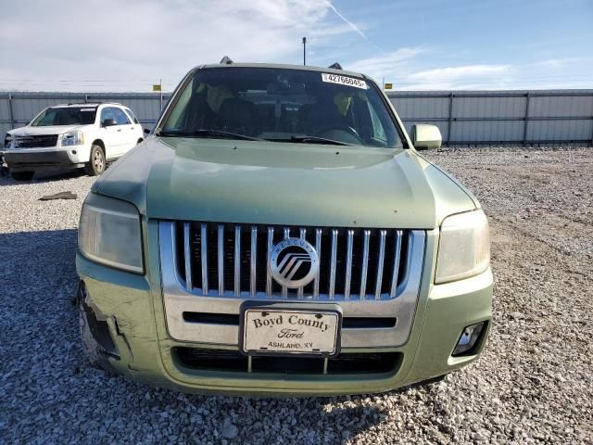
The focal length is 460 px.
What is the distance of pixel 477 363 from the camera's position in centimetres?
272

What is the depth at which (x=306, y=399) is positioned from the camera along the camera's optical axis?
2342 millimetres

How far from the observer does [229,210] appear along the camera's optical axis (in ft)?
5.66

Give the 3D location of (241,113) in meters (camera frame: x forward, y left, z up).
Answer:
(3.04, 0.37, 0.72)

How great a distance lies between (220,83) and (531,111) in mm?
22182

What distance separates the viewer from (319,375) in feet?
5.84

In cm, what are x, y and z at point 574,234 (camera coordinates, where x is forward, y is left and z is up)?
(578, -350, -15)

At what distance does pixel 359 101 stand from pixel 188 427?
2379mm

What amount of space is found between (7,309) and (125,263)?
213 cm

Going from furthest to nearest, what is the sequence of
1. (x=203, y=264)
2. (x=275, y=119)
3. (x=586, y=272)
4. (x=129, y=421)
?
(x=586, y=272) > (x=275, y=119) > (x=129, y=421) > (x=203, y=264)

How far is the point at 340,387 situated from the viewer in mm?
1781

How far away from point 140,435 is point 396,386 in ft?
3.78

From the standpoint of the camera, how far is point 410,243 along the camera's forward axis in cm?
177

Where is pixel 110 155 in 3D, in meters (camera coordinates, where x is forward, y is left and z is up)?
(11.12, 4.51, 1.63)

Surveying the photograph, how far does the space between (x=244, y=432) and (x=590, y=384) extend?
75.3 inches

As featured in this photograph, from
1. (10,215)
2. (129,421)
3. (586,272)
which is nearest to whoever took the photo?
(129,421)

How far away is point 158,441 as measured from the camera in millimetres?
2016

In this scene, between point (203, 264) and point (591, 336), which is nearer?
point (203, 264)

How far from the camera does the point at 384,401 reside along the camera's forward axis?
2.34 metres

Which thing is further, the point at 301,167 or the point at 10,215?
the point at 10,215

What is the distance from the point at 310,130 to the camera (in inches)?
118

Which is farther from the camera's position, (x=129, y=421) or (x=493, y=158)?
(x=493, y=158)

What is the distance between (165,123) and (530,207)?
21.6 ft
